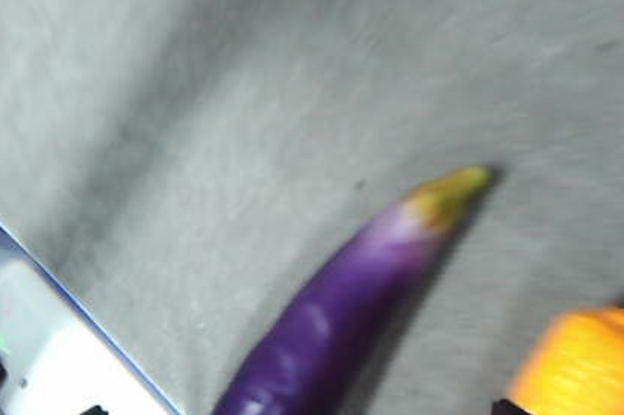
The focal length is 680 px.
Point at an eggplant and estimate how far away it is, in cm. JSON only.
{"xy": [318, 361], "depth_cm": 28.6}
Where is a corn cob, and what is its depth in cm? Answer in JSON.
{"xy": [602, 391], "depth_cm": 22.5}
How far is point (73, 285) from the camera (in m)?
0.428
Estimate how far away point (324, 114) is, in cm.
35.2
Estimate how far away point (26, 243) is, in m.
0.463
